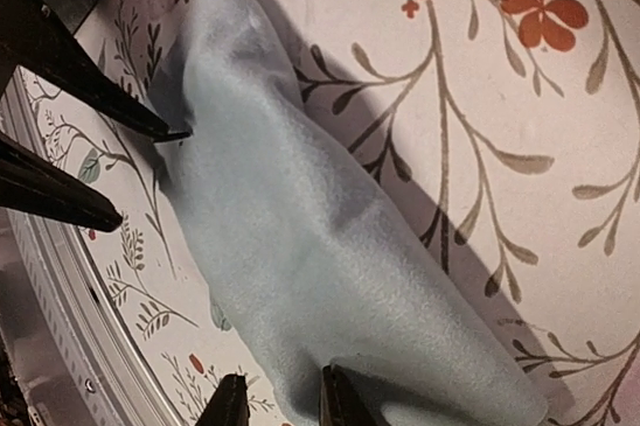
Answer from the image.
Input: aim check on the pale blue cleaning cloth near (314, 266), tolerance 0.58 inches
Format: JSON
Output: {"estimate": false}
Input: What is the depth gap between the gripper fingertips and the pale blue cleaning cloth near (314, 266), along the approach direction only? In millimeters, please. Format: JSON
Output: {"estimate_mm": 8}
